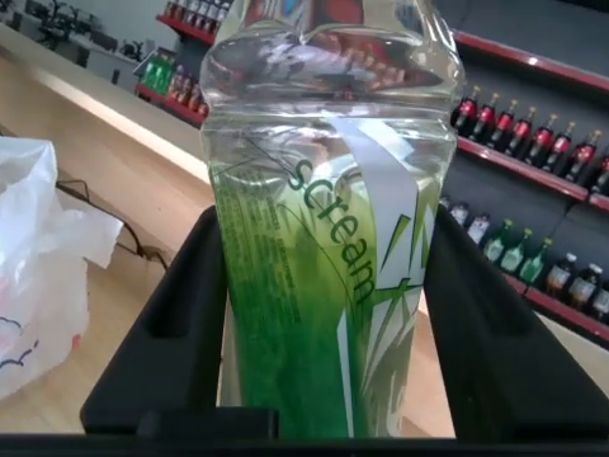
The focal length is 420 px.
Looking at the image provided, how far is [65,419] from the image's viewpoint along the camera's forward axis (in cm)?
30.8

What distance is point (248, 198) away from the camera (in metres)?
0.09

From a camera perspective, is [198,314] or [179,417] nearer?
[179,417]

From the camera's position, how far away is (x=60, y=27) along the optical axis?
358.9cm

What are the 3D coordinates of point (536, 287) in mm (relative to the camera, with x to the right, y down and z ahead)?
(941, 241, 1715)

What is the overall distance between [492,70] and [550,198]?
0.60 meters

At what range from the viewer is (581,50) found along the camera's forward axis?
170.6cm

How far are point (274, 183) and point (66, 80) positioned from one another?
636 millimetres

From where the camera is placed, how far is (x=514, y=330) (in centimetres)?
8.0

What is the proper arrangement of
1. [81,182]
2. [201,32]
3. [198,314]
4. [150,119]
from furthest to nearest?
[201,32], [81,182], [150,119], [198,314]

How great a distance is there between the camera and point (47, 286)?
1.050 feet

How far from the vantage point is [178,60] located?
236.2 cm

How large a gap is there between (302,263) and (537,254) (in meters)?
1.88

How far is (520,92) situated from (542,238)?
626mm

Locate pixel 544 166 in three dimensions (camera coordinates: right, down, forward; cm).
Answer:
(97.9, -25.1, 171.8)

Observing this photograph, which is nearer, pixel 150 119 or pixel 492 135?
pixel 150 119

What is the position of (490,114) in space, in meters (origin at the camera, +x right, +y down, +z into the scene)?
(0.780, -0.478, 1.767)

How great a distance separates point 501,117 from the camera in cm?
175.2

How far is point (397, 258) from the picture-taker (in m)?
0.09

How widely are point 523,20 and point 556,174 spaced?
677 millimetres

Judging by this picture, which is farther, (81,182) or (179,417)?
(81,182)

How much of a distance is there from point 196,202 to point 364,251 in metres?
0.55

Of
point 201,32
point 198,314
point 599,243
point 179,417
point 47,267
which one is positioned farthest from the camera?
point 201,32
